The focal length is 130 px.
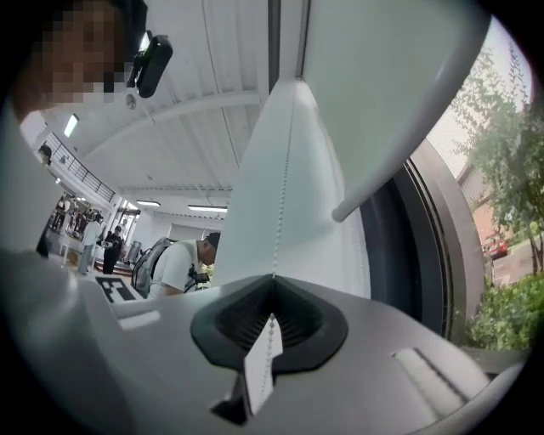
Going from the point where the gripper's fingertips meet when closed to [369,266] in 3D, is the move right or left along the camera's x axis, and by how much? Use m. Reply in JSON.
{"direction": "right", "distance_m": 0.148}

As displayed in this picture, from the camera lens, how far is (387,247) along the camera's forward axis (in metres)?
0.141

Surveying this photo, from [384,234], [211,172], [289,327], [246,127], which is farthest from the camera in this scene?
[211,172]

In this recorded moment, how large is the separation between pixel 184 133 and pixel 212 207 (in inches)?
71.10

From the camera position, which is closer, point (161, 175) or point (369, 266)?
point (369, 266)

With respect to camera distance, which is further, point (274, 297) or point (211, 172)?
point (211, 172)

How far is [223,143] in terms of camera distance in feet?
5.504

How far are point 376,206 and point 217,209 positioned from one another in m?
3.229

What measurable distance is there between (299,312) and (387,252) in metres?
0.155

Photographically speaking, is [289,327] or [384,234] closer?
[289,327]

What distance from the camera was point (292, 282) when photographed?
9.1 centimetres

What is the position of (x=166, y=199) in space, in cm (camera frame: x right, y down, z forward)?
(-305.4, -46.5, 300.1)

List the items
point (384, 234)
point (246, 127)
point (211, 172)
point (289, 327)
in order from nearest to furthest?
point (289, 327), point (384, 234), point (246, 127), point (211, 172)

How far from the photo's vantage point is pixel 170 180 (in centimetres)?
253.8

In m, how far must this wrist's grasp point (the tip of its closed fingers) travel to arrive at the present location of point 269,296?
0.019

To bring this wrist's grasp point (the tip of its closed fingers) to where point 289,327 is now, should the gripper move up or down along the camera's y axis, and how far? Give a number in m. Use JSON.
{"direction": "down", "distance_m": 0.032}

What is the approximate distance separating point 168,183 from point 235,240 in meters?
3.719

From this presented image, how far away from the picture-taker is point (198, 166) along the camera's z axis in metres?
2.124

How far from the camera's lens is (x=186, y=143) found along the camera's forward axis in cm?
165.8

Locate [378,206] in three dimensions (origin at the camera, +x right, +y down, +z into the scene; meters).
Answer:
(0.164, -0.015, 0.167)

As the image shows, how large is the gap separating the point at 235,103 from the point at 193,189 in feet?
8.137

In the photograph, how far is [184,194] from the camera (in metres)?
2.823

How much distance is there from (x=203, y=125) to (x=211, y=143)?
30.6 cm

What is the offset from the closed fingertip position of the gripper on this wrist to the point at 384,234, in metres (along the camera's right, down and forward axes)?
(0.166, -0.025, 0.042)

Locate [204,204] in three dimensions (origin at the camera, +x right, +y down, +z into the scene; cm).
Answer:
(-179.7, -29.2, 308.5)

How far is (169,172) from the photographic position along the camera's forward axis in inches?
89.82

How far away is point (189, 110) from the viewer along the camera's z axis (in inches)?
41.97
